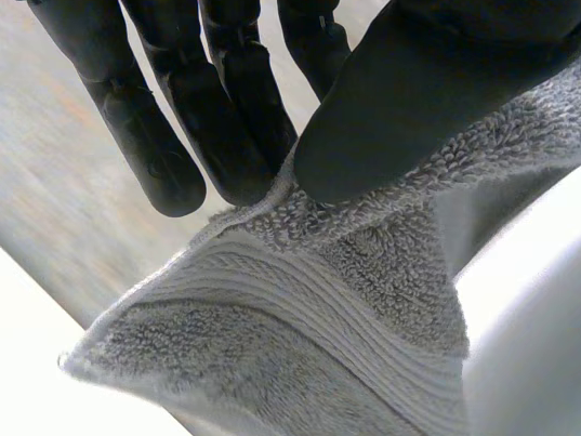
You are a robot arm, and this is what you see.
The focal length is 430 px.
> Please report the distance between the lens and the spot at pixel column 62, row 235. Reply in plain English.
About 0.653 metres from the camera.
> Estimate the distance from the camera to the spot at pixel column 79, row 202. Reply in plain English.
Close to 0.643 metres.
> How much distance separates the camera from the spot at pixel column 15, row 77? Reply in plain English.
Somewhere near 0.611 metres.
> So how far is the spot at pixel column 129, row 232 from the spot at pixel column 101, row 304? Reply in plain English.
roughly 0.130 metres
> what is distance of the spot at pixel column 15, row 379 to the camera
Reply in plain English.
0.583 metres, roughly.
